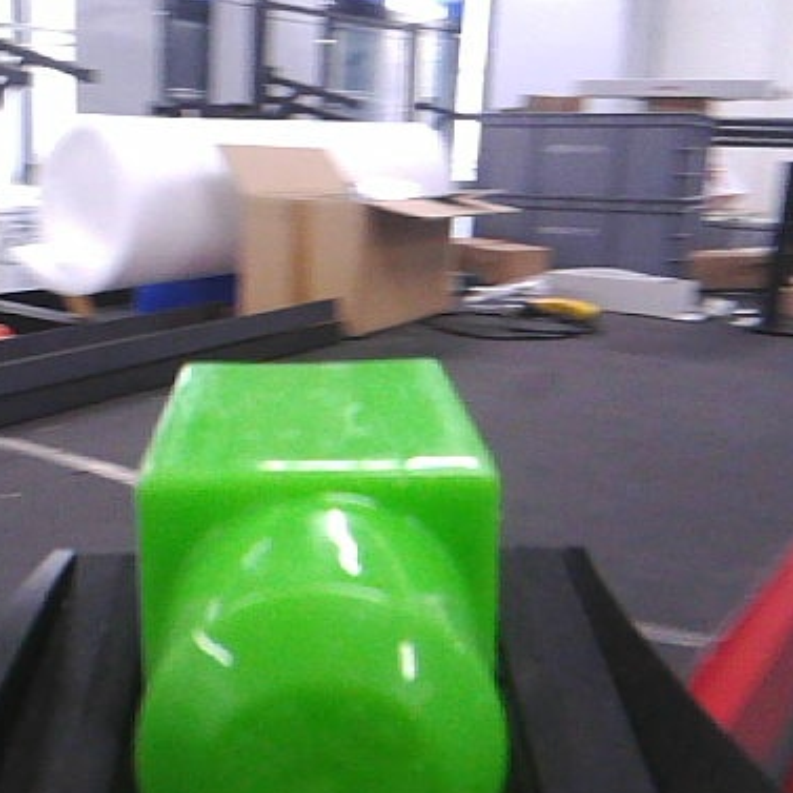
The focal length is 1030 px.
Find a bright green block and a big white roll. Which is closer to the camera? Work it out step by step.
Bright green block: at (320, 726), depth ≈ 8.5 cm
Big white roll: at (139, 209), depth ≈ 196.5 cm
Depths: 8.5 < 196.5
Closer: bright green block
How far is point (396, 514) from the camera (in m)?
0.100
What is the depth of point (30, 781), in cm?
9.2
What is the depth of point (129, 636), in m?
0.112
